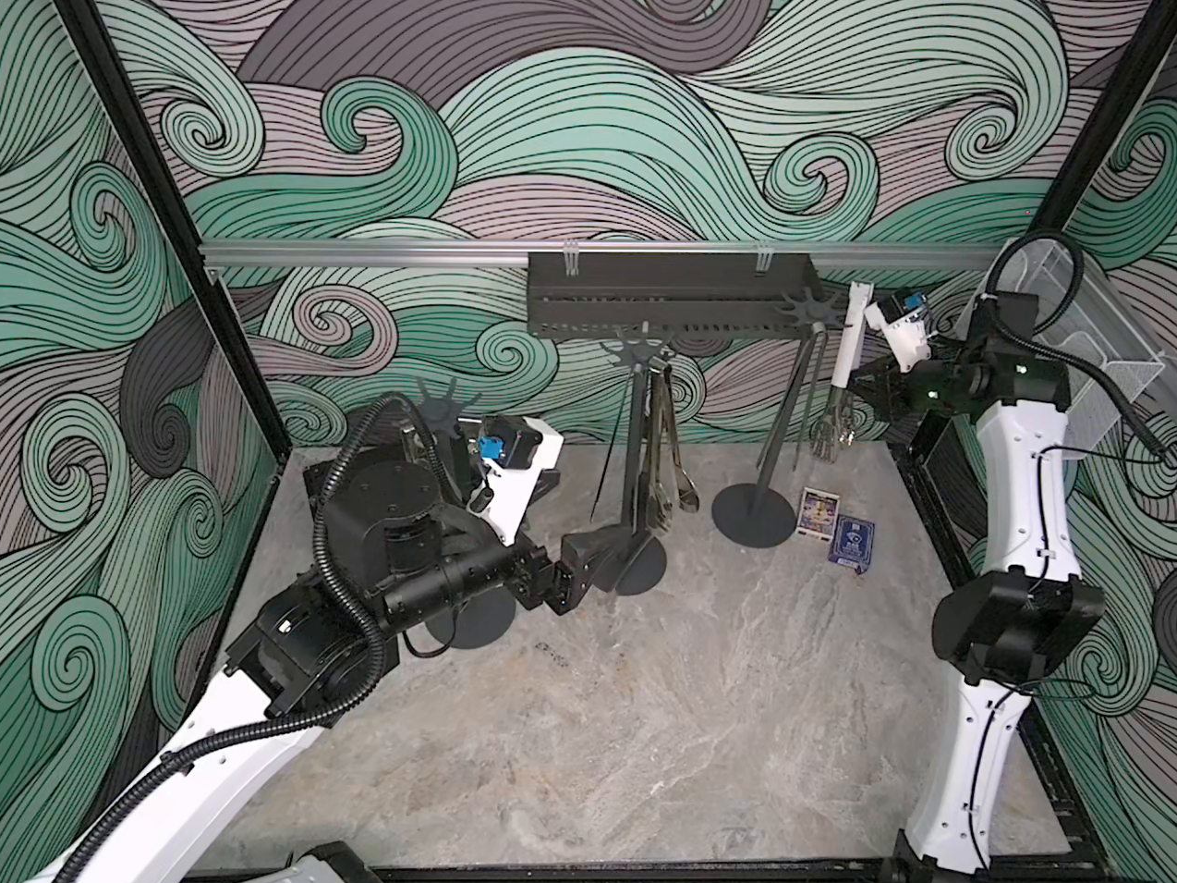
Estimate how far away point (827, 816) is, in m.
0.83
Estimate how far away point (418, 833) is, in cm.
81.6
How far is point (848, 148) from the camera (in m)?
0.88
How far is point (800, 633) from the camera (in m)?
1.00
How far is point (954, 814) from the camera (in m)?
0.64
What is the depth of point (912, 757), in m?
0.88
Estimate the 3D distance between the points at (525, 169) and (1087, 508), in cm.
87.4
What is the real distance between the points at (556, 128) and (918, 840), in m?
0.91
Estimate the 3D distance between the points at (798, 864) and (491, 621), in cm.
51.5
